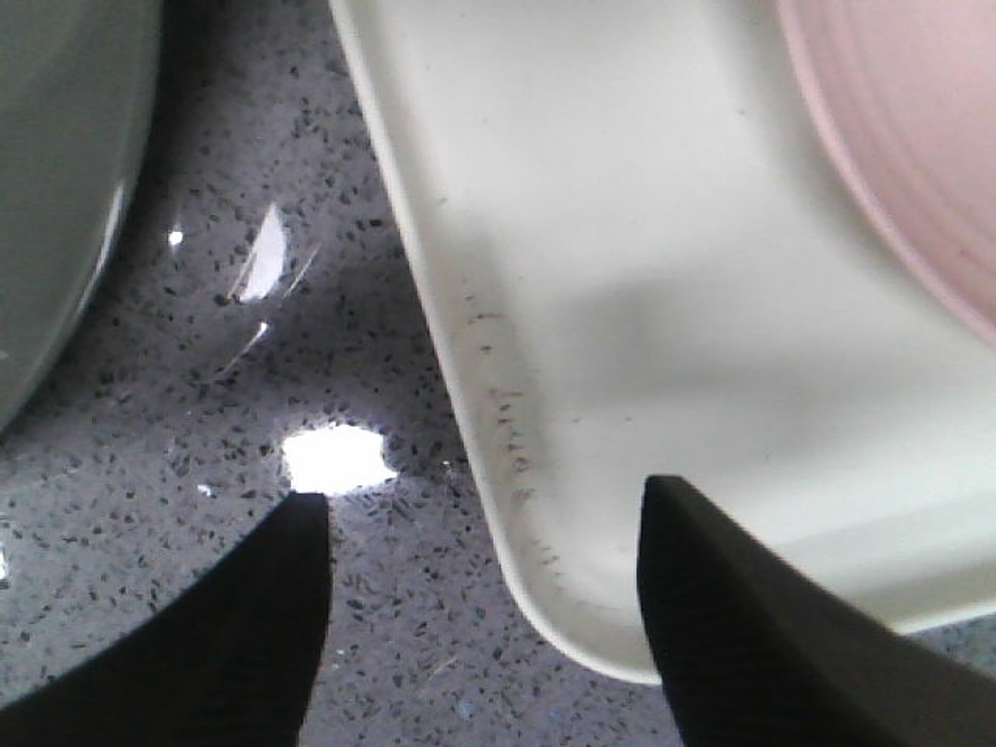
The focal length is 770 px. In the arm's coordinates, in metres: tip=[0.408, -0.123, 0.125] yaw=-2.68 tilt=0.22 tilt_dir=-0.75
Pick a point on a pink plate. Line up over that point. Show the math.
Pink plate: at (897, 73)
Where the gripper would land: (492, 456)
Offset right in the image ≈ 0.077 m
Offset up in the image ≈ 0.077 m
Image right, in the arm's axes = (cos(yaw), sin(yaw)) = (cos(-2.68), sin(-2.68)) = (-0.895, -0.445)
Image up, in the arm's axes = (-sin(yaw), cos(yaw)) = (0.445, -0.895)
Move = offset right × image right + offset up × image up = 0.077 × (-0.895, -0.445) + 0.077 × (0.445, -0.895) = (-0.035, -0.103) m
Target = tip + move = (0.408, -0.123) + (-0.035, -0.103) = (0.373, -0.226) m
Distance to move = √((-0.035)² + (-0.103)²) = 0.109 m
Already lined up (within 0.02 m)? 0.109 ≥ 0.02, so no
